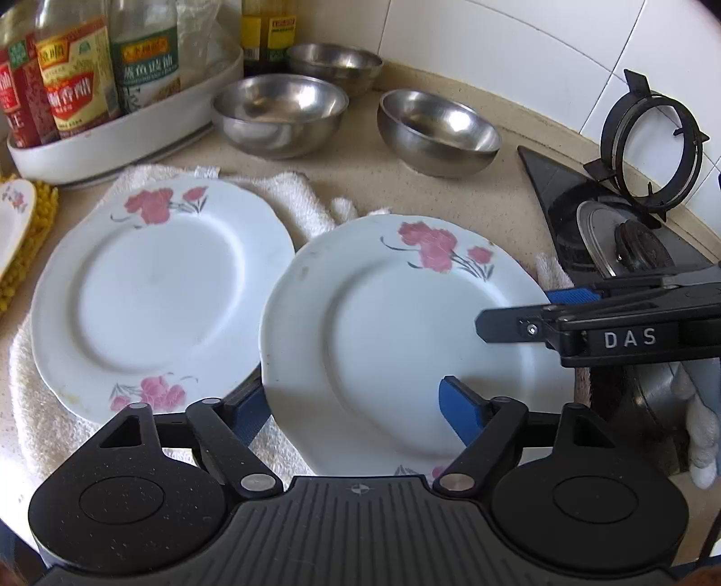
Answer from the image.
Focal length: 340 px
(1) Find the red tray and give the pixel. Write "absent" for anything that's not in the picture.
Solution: absent
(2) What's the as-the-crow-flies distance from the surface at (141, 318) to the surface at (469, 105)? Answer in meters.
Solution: About 0.448 m, straight-line.
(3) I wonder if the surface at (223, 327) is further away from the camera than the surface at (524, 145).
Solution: no
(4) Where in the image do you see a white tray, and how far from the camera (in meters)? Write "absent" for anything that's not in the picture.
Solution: (113, 140), 0.190 m
